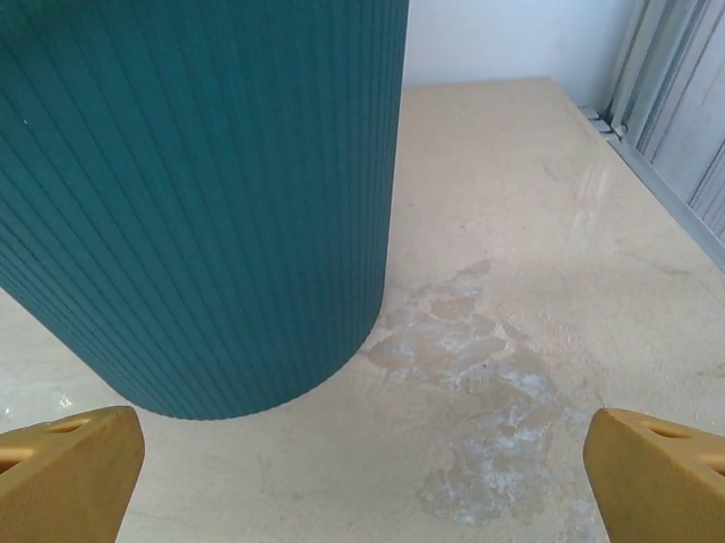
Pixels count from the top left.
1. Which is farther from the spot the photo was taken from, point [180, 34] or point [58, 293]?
Point [58, 293].
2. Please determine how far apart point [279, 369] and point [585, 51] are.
Around 528 mm.
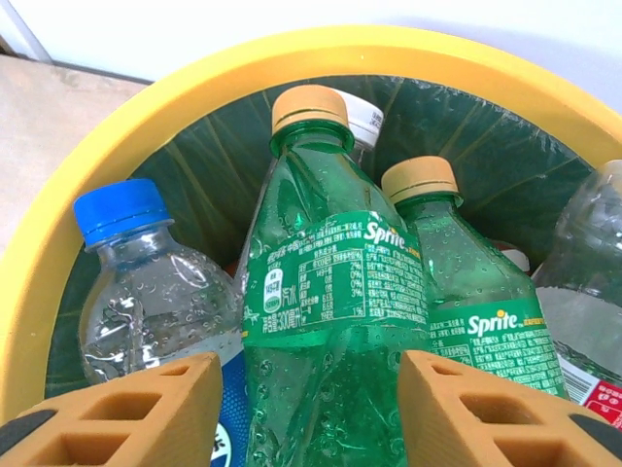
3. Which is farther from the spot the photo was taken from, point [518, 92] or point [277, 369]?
Point [518, 92].
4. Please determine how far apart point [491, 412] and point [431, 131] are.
Around 180 mm.
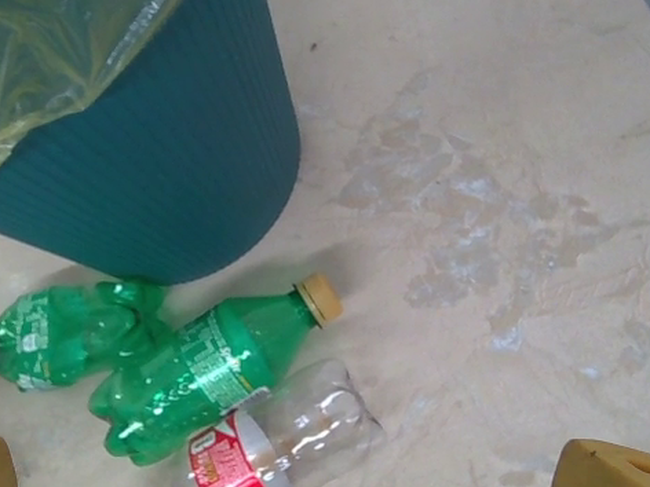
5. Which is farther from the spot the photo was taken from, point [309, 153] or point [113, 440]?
Point [309, 153].
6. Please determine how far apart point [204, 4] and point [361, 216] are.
Around 203 mm.
